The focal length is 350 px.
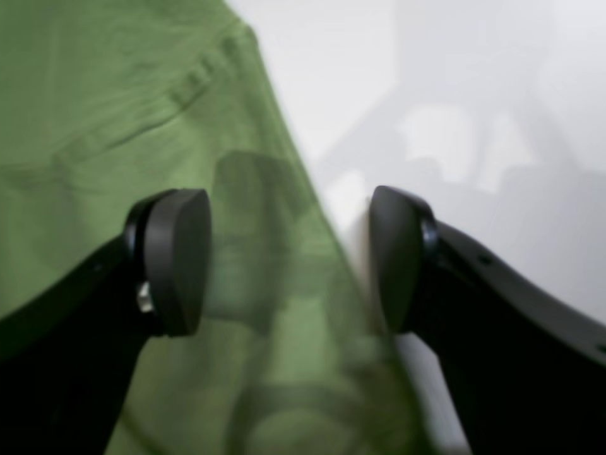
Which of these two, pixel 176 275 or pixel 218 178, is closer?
pixel 176 275

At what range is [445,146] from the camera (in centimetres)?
11.6

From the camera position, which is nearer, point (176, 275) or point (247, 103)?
point (176, 275)

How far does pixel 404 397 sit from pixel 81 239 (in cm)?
13.2

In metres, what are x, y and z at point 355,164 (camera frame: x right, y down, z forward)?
(0.018, -0.022, 0.121)

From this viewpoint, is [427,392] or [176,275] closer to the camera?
[176,275]

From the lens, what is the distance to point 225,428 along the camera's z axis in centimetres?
13.7

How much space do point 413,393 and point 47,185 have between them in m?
0.154

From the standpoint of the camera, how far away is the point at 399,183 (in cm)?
12.0

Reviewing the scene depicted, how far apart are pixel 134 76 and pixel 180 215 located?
0.078 metres

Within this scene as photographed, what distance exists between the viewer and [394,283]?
0.309 ft

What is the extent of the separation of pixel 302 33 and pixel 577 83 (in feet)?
0.284

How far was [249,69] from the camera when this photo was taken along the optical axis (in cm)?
12.1

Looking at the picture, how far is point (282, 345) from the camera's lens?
0.128 metres

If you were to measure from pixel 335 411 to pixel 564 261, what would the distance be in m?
0.094

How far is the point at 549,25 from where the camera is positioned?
107 millimetres

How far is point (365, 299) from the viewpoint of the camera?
126 millimetres

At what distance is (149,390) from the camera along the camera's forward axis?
14.0cm

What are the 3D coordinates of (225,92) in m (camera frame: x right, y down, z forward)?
(-0.028, -0.049, 0.124)

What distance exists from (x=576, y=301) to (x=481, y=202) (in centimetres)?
4.5

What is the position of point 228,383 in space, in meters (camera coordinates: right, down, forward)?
(-0.029, 0.061, 0.133)
